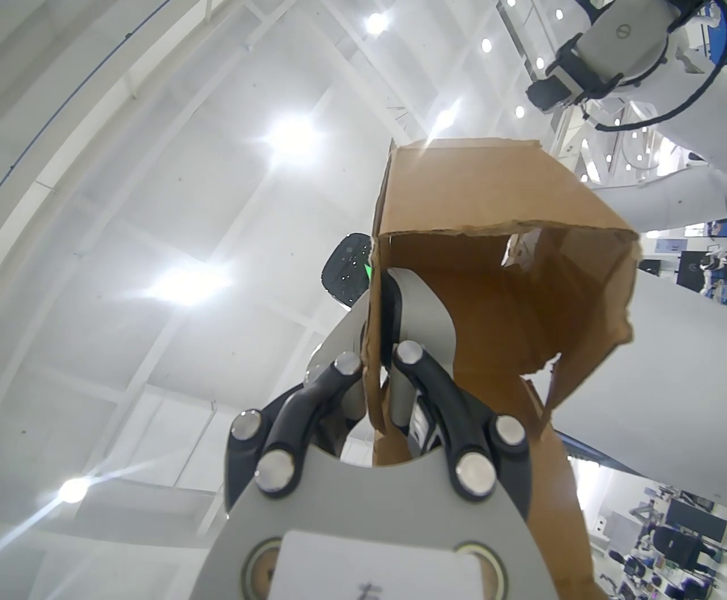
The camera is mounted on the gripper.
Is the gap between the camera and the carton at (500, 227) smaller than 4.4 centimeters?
No
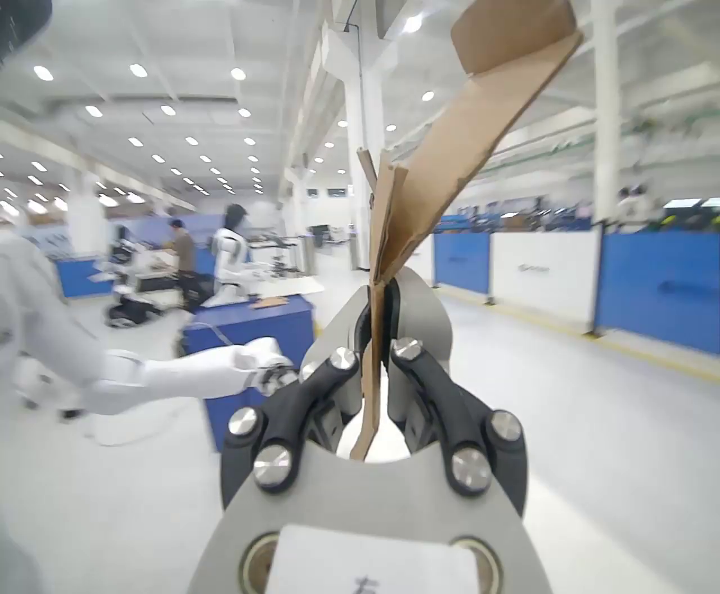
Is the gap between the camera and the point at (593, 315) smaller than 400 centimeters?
Yes
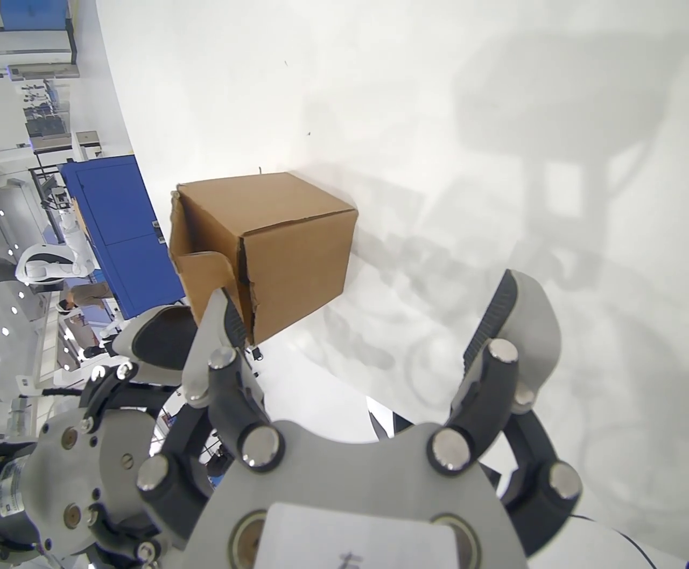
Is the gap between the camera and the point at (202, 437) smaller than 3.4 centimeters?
No
